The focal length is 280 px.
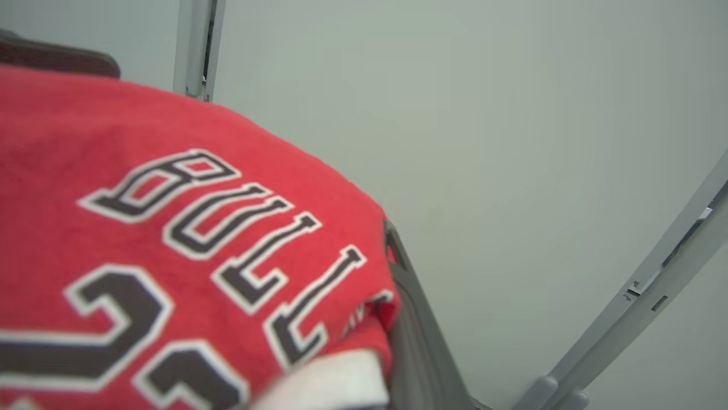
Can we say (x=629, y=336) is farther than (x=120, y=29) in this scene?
Yes

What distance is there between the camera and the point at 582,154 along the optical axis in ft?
1.50

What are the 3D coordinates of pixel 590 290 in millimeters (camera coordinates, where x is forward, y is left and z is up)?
(509, -426, -163)

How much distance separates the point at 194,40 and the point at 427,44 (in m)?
0.48

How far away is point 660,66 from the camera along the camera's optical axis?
1.273 ft

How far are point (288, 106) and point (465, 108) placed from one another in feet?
1.21

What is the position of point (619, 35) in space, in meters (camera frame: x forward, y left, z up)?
(0.393, -0.382, 0.253)

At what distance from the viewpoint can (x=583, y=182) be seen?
0.47 m

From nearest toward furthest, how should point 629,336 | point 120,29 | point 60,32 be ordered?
point 60,32 → point 120,29 → point 629,336

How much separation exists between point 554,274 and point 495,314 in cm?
14.3

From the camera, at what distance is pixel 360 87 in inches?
21.49

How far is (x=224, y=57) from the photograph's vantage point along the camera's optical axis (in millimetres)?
623

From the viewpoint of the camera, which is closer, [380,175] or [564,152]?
[564,152]

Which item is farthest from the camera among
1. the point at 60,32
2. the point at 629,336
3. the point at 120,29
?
the point at 629,336

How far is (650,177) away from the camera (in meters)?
0.43

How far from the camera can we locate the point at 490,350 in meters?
0.60

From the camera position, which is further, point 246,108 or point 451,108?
point 246,108

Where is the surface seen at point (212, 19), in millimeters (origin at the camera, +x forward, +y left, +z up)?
(573, 320, 392)

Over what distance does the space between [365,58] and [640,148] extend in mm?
488

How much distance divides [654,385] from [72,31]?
1.17 meters

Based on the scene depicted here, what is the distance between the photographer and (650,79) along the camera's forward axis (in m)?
0.40

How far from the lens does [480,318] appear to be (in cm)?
59.2

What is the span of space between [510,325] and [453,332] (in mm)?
121
